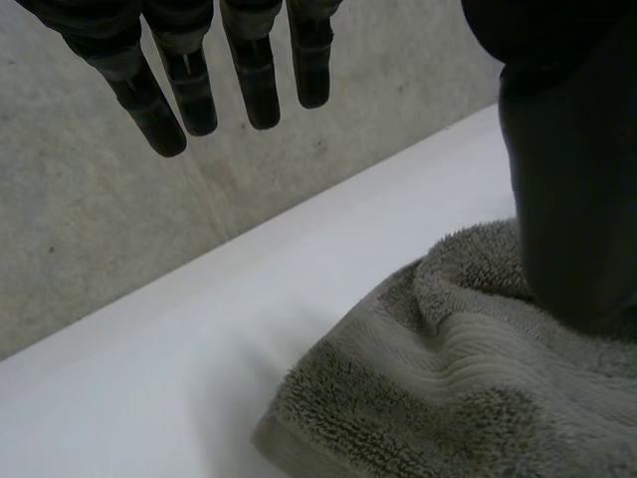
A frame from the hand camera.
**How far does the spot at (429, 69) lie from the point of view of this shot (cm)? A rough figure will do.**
75 cm

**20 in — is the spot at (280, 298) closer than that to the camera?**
yes

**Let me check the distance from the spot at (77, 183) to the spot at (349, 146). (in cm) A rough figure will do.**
42 cm

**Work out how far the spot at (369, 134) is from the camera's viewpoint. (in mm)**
706 mm

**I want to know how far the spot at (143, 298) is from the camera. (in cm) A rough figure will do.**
51 cm

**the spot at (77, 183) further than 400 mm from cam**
yes

